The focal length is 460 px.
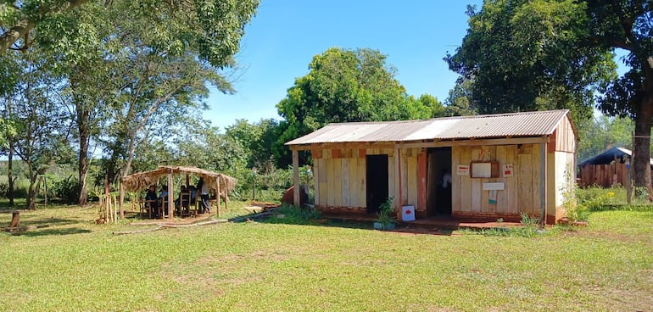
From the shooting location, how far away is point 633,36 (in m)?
18.6

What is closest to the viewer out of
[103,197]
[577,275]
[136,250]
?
[577,275]

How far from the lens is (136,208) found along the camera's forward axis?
1992 centimetres

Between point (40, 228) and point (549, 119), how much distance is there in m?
15.5

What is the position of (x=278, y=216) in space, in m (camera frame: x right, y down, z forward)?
(-1.54, 1.94, 14.70)

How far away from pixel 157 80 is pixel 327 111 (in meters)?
10.3

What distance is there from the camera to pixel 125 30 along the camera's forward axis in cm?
1791

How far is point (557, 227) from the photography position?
11.3 metres

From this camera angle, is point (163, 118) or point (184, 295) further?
point (163, 118)

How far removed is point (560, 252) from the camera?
8.74 m

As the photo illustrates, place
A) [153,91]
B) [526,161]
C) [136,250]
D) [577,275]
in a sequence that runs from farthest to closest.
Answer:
[153,91], [526,161], [136,250], [577,275]

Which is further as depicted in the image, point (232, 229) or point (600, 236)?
point (232, 229)

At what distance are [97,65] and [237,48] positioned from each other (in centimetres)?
686

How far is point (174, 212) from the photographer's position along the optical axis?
1706cm

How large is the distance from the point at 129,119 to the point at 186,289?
16.4 meters

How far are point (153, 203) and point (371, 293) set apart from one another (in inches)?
482

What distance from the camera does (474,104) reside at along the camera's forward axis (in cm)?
3366

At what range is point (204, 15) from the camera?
1015 centimetres

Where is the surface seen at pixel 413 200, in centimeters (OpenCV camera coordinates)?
(258, 132, 1359)

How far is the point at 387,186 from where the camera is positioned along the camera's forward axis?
1561 cm

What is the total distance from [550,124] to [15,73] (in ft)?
49.7

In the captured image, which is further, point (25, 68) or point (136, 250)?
point (25, 68)

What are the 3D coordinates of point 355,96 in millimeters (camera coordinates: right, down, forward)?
(1735, -3545, 27172)
